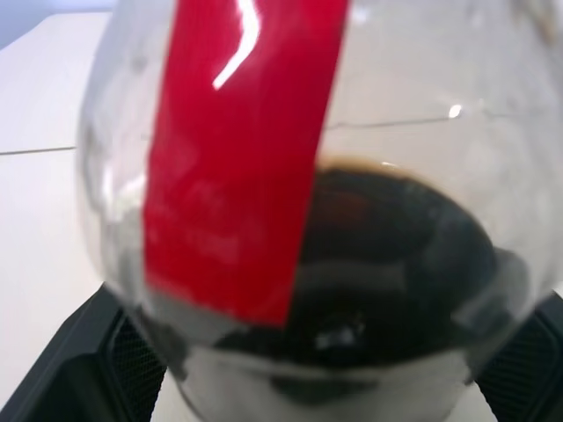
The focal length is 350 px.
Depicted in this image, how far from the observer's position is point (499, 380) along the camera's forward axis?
0.071 meters

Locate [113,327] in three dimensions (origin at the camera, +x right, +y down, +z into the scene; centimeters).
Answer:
(-3.0, 2.1, 6.3)

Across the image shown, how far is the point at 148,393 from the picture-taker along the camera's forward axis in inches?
2.82

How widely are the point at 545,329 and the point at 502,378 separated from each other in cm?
1.6

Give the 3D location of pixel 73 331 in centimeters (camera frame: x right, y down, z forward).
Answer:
(-3.8, 2.2, 6.3)

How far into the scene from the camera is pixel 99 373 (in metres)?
0.060

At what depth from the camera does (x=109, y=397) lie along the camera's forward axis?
62 mm

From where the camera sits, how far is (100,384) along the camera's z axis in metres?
0.061

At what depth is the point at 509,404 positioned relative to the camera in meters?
0.068

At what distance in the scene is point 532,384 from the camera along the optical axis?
0.065 m

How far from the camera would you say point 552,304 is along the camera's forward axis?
0.199 feet

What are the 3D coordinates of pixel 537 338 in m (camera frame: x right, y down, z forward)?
(0.047, 0.023, 0.062)

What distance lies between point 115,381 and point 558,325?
8.1 cm

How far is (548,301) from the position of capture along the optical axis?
6.0 cm
